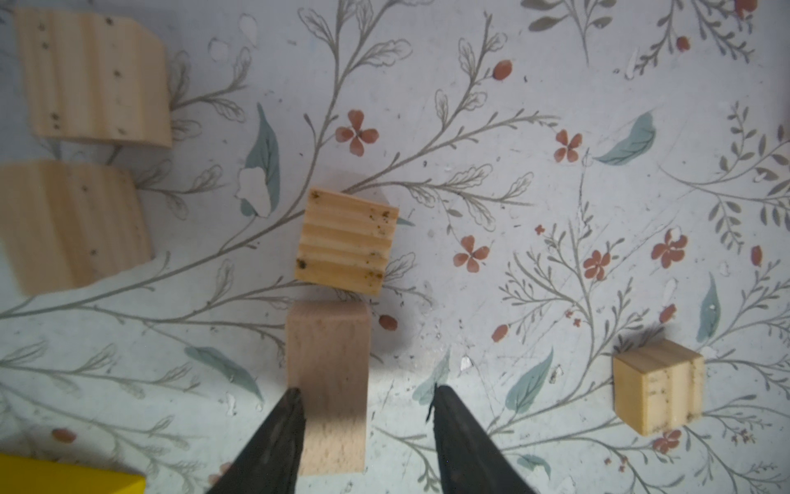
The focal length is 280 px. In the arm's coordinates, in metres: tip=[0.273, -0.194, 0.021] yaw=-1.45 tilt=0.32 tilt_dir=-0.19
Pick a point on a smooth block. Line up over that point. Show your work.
Smooth block: pixel (327, 342)
Spot straight below the gripper: (368, 393)
Gap right in the picture ≈ -0.014 m
Gap up in the picture ≈ 0.019 m
Picture right, in the arm's axes = (cos(yaw), sin(yaw)) = (cos(-1.45), sin(-1.45)) = (0.121, -0.993)
Picture up, in the arm's axes = (-sin(yaw), cos(yaw)) = (0.993, 0.121)
Move = gap right × picture right + gap up × picture up = -0.014 × (0.121, -0.993) + 0.019 × (0.993, 0.121) = (0.017, 0.016) m
Target = tip + move = (0.273, -0.194) + (0.017, 0.016) = (0.290, -0.178) m
Distance to move = √(0.017² + 0.016²) = 0.023 m
Lined up before moving (within 0.02 m)? 0.023 ≥ 0.02, so no
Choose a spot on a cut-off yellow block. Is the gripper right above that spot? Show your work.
Cut-off yellow block: pixel (64, 476)
Spot straight below the gripper: (368, 393)
Gap right in the picture ≈ -0.111 m
Gap up in the picture ≈ -0.030 m
Picture right, in the arm's axes = (cos(yaw), sin(yaw)) = (cos(-1.45), sin(-1.45)) = (0.121, -0.993)
Picture up, in the arm's axes = (-sin(yaw), cos(yaw)) = (0.993, 0.121)
Move = gap right × picture right + gap up × picture up = -0.111 × (0.121, -0.993) + (-0.030) × (0.993, 0.121) = (-0.043, 0.107) m
Target = tip + move = (0.273, -0.194) + (-0.043, 0.107) = (0.230, -0.087) m
Distance to move = √((-0.043)² + 0.107²) = 0.115 m
Lined up (within 0.02 m)? 0.115 ≥ 0.02, so no
